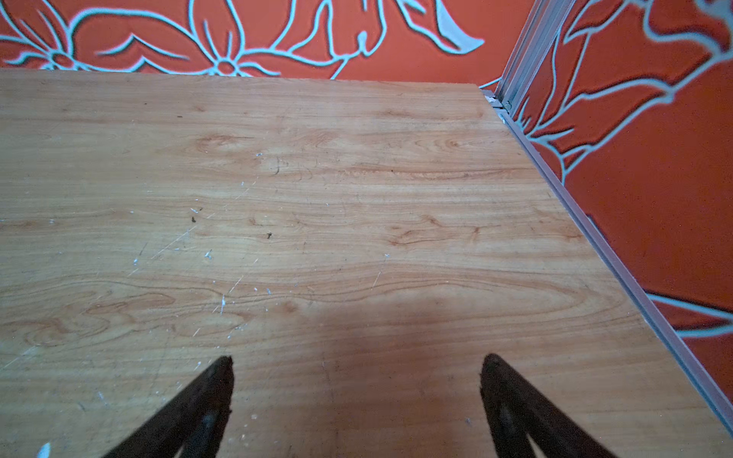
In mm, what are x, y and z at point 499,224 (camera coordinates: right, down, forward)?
(132, 3, 240)

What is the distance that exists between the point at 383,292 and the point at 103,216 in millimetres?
242

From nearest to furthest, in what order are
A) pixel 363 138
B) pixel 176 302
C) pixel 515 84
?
pixel 176 302 → pixel 363 138 → pixel 515 84

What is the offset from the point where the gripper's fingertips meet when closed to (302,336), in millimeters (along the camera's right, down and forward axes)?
(-35, 21, 75)

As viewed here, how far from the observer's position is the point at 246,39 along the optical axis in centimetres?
37.3

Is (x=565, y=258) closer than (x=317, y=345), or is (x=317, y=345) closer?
(x=317, y=345)

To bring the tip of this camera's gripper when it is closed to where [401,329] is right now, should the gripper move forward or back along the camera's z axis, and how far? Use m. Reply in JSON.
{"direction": "forward", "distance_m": 0.082}

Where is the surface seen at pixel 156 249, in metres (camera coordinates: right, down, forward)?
(-0.158, 0.021, 0.202)

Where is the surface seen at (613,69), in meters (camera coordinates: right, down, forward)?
(0.288, -0.160, 0.289)

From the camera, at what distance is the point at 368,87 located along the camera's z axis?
38.6 centimetres

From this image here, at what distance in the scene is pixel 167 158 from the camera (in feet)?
0.870

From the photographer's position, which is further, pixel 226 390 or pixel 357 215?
pixel 357 215

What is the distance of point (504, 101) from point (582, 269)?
1.049 ft

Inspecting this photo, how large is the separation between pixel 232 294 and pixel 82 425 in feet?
0.298

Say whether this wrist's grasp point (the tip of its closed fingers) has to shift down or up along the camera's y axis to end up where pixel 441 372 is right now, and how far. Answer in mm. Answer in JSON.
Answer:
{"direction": "down", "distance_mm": 39}

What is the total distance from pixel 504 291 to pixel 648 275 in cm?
18.6

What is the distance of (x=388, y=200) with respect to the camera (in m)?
0.250

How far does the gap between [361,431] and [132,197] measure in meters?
0.258

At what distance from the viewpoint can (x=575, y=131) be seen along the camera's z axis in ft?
1.098

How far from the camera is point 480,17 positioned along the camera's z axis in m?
0.370

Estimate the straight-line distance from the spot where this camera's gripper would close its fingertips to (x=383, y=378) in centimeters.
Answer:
7.8

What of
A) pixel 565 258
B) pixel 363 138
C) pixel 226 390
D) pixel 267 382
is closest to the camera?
pixel 226 390

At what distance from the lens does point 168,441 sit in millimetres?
63

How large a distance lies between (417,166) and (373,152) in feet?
0.168

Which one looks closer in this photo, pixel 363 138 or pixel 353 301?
pixel 353 301

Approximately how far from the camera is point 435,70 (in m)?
0.417

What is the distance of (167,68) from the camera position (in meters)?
0.393
